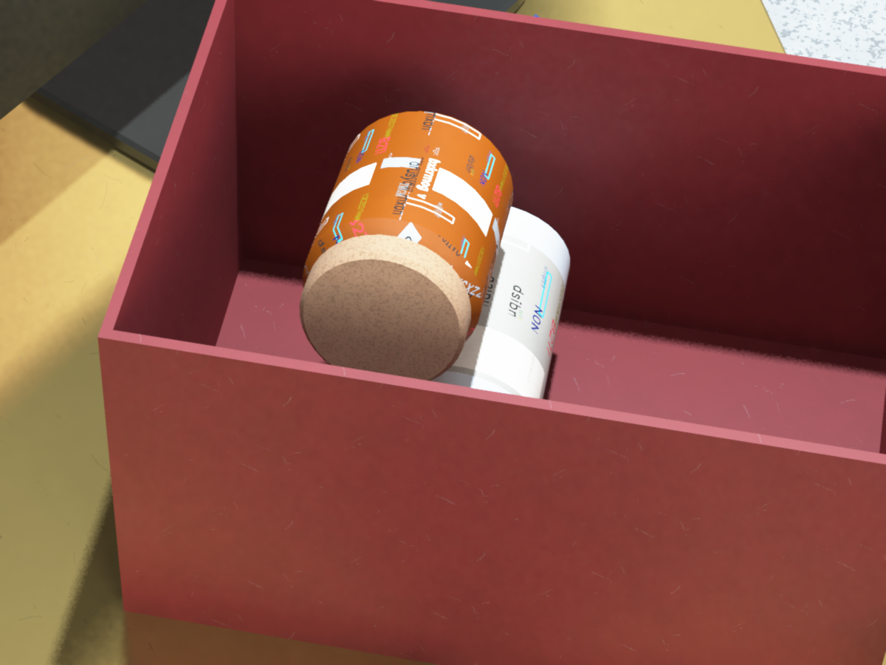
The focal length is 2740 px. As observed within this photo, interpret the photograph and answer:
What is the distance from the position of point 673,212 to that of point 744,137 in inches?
2.19

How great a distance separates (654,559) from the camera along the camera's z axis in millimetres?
1020

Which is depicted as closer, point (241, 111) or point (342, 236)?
point (342, 236)

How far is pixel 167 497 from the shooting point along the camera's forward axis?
1046 mm

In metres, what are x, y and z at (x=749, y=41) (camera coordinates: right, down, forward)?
(0.150, -0.142, 1.342)

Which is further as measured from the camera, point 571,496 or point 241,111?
point 241,111

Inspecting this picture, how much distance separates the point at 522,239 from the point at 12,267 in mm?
246

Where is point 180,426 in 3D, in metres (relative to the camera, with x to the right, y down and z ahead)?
(-0.097, 0.035, 1.011)

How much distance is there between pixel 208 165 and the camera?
3.659 feet

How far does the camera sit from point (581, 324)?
47.80 inches

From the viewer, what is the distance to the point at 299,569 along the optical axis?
1065 mm

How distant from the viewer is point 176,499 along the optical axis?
1046 millimetres

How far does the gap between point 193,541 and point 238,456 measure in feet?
0.203

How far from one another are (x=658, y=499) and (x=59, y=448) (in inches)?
11.63

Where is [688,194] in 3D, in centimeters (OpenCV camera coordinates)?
(10.3, -5.8, 115.2)

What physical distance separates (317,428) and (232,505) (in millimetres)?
65

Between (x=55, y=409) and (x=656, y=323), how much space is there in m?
0.267

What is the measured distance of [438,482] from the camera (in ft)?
3.307

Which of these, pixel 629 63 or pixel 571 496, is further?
pixel 629 63

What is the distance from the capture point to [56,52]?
3.859 feet

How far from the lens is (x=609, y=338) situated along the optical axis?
47.60 inches
